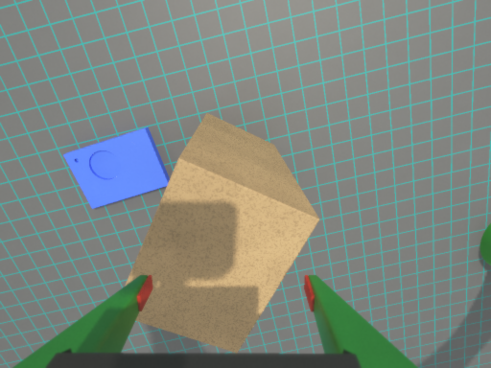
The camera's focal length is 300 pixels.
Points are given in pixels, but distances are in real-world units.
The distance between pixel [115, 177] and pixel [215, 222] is 8.0 inches.
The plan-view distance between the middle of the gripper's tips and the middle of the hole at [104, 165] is 5.0 inches.
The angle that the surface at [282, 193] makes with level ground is 90°.
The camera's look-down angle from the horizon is 70°.
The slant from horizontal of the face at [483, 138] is 0°.
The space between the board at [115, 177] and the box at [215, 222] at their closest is 0.2 inches.
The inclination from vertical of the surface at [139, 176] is 90°.
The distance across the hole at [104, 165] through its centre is 1.2 inches.
